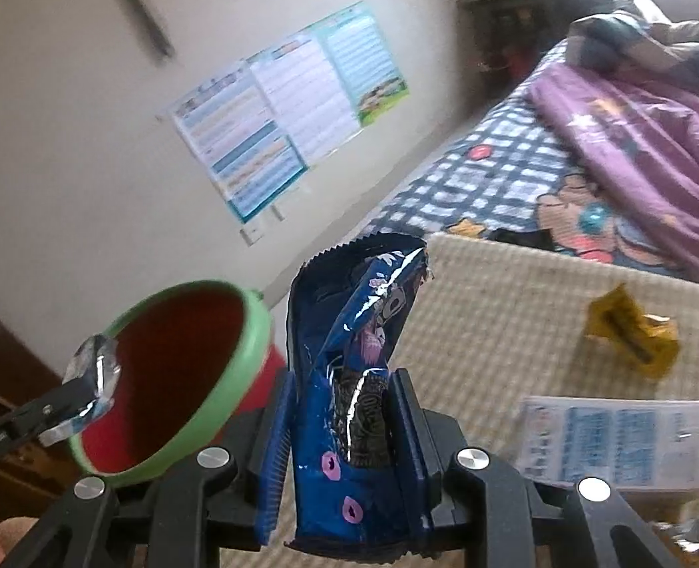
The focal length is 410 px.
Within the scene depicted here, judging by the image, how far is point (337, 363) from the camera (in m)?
0.12

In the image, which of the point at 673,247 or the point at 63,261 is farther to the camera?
the point at 63,261

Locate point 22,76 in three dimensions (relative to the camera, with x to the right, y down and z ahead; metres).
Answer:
(-1.103, -0.703, 0.916)

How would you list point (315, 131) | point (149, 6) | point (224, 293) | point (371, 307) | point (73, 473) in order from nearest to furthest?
point (371, 307)
point (224, 293)
point (73, 473)
point (149, 6)
point (315, 131)

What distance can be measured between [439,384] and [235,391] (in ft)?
0.48

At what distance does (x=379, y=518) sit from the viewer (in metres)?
0.09

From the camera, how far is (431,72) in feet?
7.03

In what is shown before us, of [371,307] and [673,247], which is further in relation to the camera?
[673,247]

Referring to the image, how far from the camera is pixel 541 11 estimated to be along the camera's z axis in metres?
1.96

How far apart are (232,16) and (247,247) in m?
1.00

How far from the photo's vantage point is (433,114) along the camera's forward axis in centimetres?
223.5

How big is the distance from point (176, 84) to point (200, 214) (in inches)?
20.88

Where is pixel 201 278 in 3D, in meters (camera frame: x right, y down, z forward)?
(-0.608, -0.024, 1.611)

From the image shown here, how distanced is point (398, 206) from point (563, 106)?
63.7 centimetres

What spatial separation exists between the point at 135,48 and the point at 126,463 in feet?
4.67

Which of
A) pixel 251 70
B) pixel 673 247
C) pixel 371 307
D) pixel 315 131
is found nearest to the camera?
pixel 371 307

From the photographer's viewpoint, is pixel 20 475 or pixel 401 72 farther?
pixel 401 72

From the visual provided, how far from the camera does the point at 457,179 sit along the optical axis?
1.06 meters

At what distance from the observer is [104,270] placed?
1.32 meters

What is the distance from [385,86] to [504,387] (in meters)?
2.02

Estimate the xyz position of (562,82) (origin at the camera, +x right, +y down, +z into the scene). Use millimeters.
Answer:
(727, -683, 1134)

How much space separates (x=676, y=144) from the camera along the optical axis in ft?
2.36

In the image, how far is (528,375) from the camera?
0.26 meters
